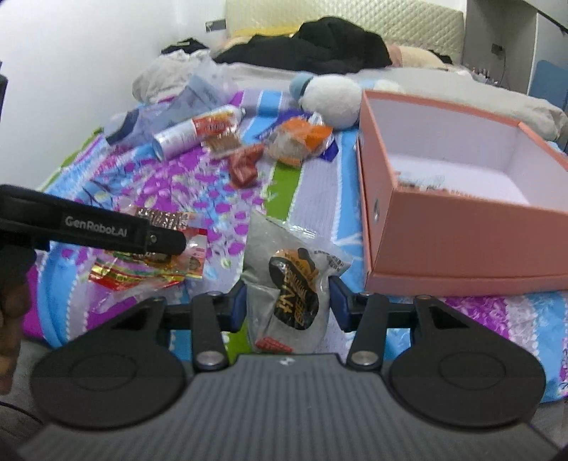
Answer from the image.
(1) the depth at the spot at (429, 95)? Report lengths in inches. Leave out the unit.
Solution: 22.9
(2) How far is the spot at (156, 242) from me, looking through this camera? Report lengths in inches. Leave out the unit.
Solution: 5.6
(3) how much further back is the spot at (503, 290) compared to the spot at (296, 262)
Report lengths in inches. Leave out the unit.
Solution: 2.9
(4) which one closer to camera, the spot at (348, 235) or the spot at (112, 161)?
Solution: spot at (348, 235)
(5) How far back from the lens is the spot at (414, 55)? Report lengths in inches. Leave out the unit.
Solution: 38.0
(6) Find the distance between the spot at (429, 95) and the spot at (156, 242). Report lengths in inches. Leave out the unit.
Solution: 28.4
